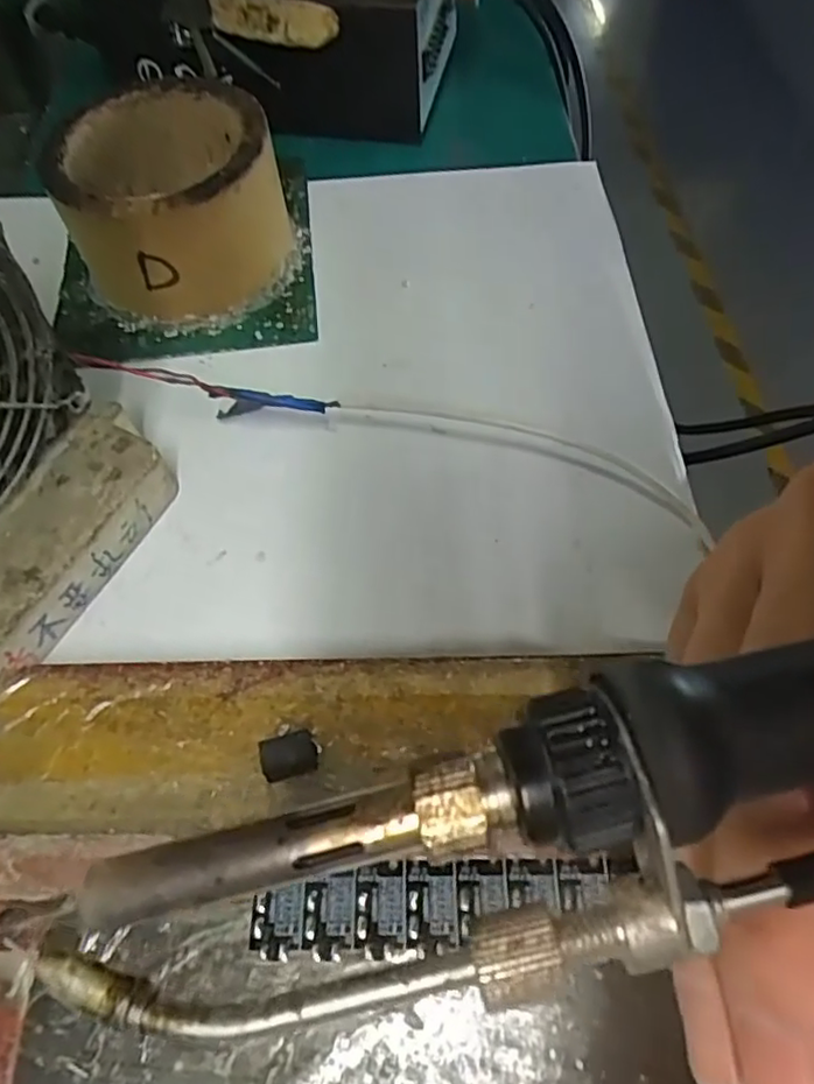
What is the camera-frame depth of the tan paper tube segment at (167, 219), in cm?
31.9
